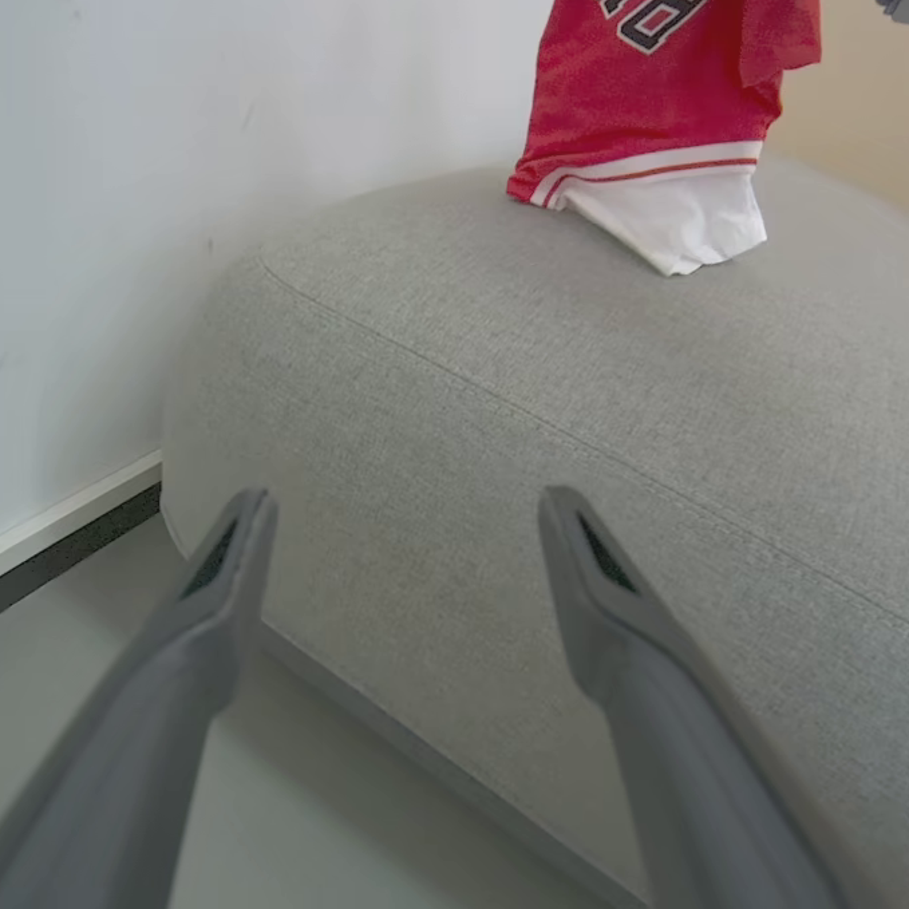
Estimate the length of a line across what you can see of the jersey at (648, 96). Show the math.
True span ≈ 14.3 cm
Edge pixels: (534, 80), (779, 116)
Apparent span = √((779 − 534)² + (116 − 80)²) = 248 px
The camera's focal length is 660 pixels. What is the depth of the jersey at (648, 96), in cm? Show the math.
Distance from the camera = focal length × true span / apparent span = 660 × 14.3 / 248 = 38.1 cm
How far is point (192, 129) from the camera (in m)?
0.454
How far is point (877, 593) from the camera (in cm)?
26.8
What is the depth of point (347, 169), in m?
0.638
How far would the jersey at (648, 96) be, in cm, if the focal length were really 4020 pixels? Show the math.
Distance from the camera = focal length × true span / apparent span = 4020 × 14.3 / 248 = 231.8 cm
